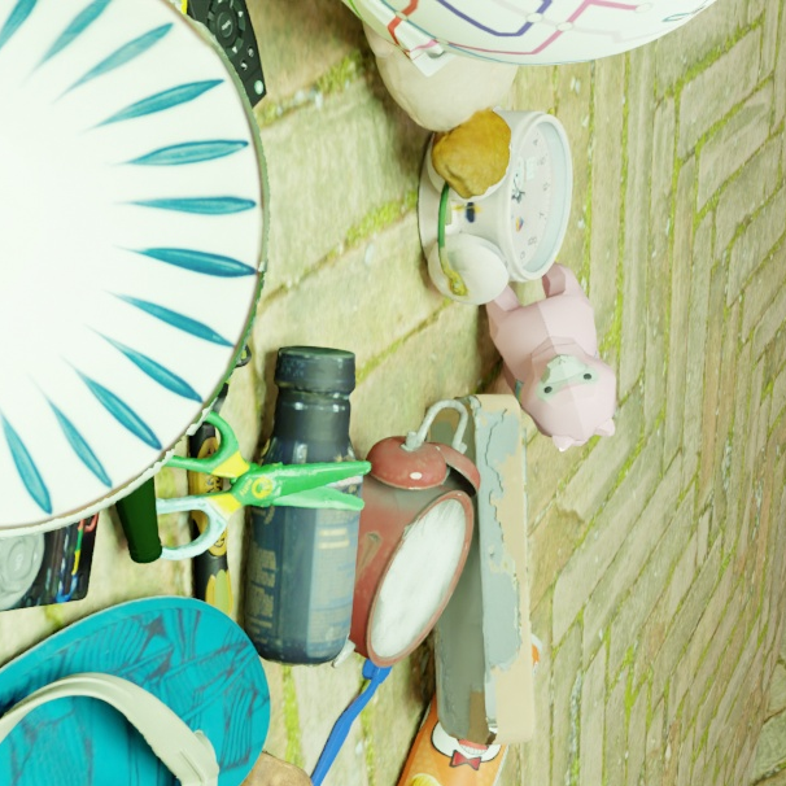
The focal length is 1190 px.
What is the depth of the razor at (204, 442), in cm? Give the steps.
Opposite edges: (246, 345), (226, 614)
Actual span parallel to the image plane ≈ 12.7 cm
Apparent span = sqrt((246 - 226)^2 + (614 - 345)^2) = 270 px
Distance = focal length * actual span / apparent span = 1190 * 12.7 / 270 = 56.0 cm
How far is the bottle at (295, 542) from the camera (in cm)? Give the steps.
Opposite edges: (313, 346), (293, 664)
Actual span parallel to the image plane ≈ 16.2 cm
Apparent span = sqrt((313 - 293)^2 + (664 - 346)^2) = 319 px
Distance = focal length * actual span / apparent span = 1190 * 16.2 / 319 = 60.4 cm
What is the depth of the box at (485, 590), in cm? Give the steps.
Opposite edges: (472, 396), (487, 743)
Actual span parallel to the image plane ≈ 22.5 cm
Apparent span = sqrt((487 - 472)^2 + (743 - 396)^2) = 347 px
Distance = focal length * actual span / apparent span = 1190 * 22.5 / 347 = 77.2 cm
